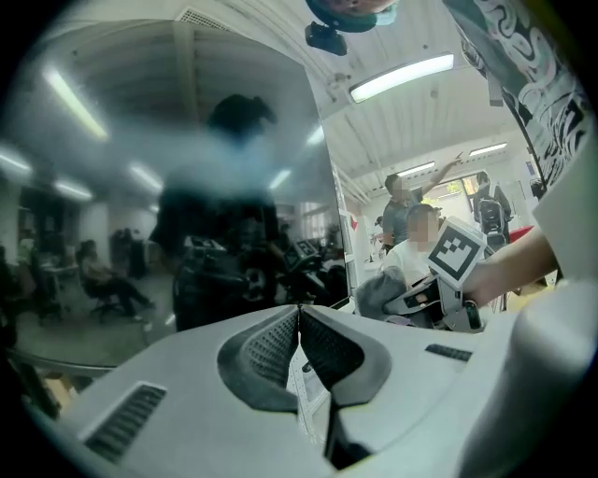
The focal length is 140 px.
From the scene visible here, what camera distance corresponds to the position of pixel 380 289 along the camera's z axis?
0.227 metres

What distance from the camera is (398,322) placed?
0.186 metres

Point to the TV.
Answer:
(168,186)
